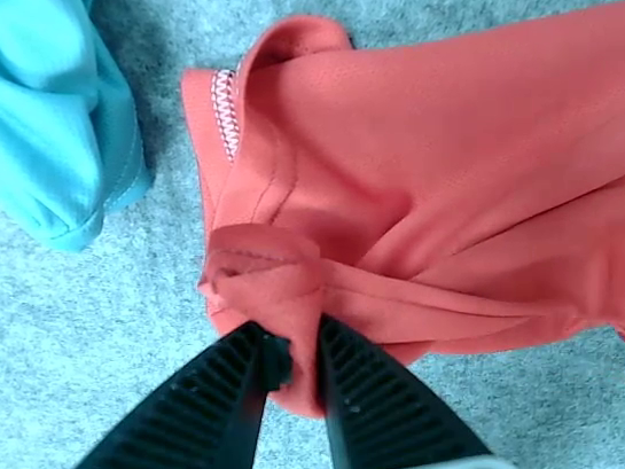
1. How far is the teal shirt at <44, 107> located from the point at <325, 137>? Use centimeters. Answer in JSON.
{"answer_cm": 7.3}
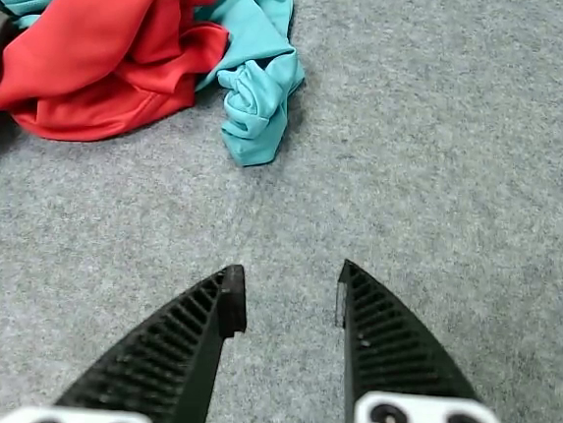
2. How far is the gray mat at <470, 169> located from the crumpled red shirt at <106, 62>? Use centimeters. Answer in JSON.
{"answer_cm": 26.5}
